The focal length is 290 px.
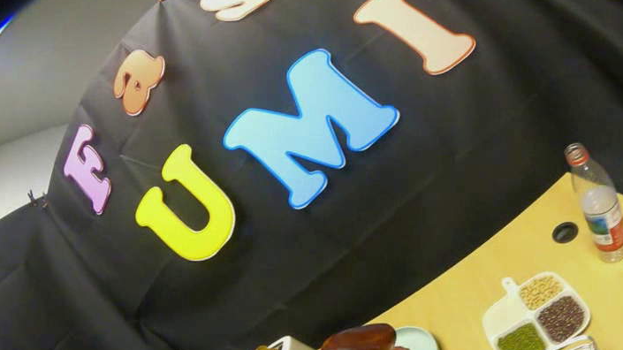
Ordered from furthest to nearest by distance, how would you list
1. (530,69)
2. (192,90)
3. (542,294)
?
(192,90) > (530,69) > (542,294)

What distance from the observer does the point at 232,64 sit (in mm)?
698

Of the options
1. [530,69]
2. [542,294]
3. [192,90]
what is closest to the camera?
[542,294]

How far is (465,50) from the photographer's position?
561 mm

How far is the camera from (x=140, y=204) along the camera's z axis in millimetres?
796

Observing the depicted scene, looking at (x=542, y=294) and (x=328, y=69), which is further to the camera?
(x=328, y=69)

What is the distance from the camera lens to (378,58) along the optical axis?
61.8 cm

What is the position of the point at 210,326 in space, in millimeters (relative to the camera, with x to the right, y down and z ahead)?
(-359, 553, 788)

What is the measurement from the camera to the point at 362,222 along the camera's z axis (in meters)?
0.66

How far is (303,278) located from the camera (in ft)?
2.33

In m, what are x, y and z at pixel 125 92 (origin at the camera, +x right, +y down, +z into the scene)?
(-0.630, -0.360, 0.784)

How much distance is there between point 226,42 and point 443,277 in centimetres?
88.5

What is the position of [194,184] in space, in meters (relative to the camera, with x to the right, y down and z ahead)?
(-0.321, 0.016, 0.742)

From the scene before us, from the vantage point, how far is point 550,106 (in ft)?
1.66

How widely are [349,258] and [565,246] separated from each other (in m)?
0.50

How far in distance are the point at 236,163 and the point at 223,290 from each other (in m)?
0.43

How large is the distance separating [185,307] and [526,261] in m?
0.99

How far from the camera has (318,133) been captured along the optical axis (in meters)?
0.67

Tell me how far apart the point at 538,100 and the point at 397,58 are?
1.209 ft

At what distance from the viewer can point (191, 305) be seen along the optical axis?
79.5cm

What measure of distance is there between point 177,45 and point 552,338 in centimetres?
115.3

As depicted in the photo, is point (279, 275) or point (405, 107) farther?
point (279, 275)

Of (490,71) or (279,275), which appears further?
(279,275)
